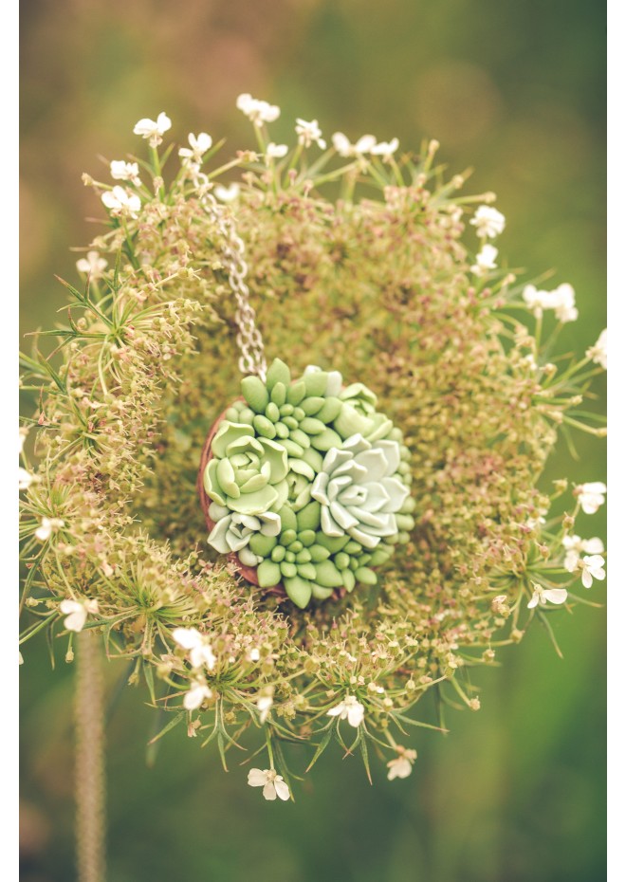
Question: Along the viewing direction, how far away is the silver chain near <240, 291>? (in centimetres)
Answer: 14 centimetres

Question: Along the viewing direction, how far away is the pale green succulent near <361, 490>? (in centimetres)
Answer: 14 centimetres

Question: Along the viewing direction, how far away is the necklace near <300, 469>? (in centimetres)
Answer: 13 centimetres

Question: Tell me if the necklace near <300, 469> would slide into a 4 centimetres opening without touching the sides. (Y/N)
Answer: Y

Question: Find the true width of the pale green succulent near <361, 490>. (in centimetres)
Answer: 1 centimetre

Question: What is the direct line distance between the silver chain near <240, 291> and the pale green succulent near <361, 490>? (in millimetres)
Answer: 29 millimetres

